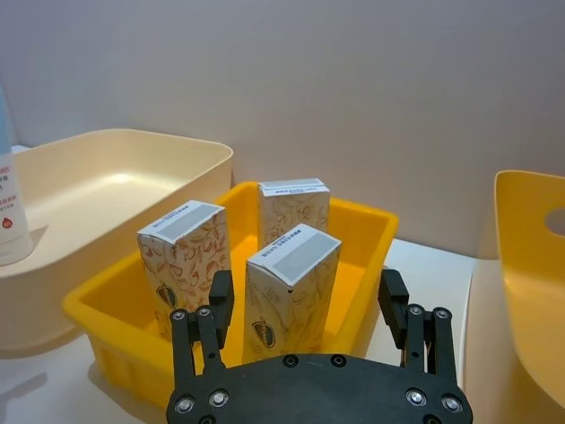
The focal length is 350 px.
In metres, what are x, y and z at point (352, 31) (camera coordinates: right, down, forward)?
(0.075, -0.195, 0.377)

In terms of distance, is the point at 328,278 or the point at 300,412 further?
the point at 328,278

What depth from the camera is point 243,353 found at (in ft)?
0.838

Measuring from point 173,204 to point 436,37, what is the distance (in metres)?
0.314

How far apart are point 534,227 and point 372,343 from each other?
213 mm

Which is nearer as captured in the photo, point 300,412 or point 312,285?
point 300,412

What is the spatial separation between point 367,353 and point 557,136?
279 millimetres

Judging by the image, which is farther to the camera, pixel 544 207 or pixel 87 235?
pixel 87 235

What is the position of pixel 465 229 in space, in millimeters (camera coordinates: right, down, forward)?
(216, 21, 413)

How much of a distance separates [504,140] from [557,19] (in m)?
0.110

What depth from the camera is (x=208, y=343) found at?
0.138 m

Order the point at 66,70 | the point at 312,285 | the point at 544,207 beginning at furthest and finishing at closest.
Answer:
the point at 66,70 → the point at 544,207 → the point at 312,285

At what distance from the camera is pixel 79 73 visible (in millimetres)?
580

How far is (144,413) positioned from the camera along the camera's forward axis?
234 mm

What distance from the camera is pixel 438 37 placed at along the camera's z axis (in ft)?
1.134

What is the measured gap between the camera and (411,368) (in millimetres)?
125

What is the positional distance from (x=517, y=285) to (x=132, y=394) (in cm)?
37.9

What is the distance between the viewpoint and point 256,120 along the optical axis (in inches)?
18.55

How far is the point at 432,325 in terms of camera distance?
0.144 metres

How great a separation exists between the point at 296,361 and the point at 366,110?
13.49 inches

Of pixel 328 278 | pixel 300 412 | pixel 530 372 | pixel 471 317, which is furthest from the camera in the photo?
pixel 471 317

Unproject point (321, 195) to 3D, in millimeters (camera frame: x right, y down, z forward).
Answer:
(35, -14, 315)

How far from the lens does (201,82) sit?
48.3 centimetres
